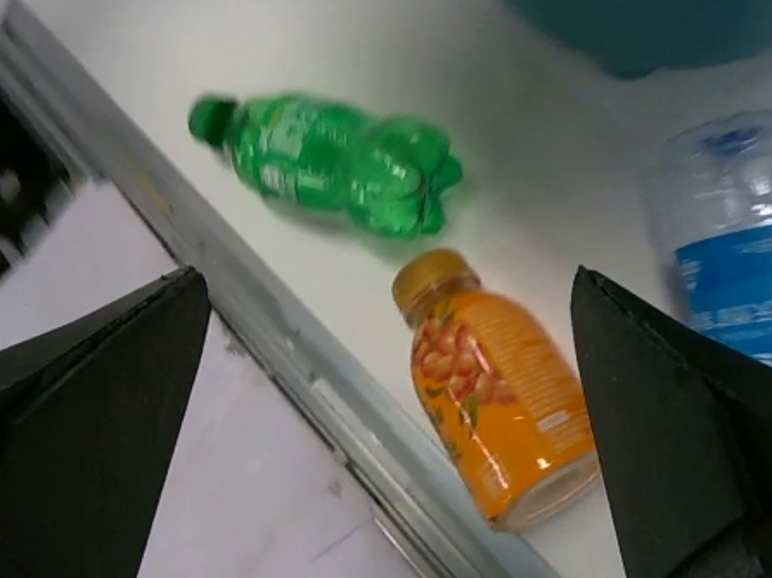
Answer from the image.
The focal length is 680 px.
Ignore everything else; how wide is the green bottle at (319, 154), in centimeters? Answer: 5.3 cm.
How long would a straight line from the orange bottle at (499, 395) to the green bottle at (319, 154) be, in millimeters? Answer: 145 mm.
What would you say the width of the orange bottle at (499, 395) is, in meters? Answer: 0.059 m.
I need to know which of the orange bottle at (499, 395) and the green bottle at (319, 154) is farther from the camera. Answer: The green bottle.
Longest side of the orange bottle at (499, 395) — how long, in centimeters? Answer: 12.1 cm.
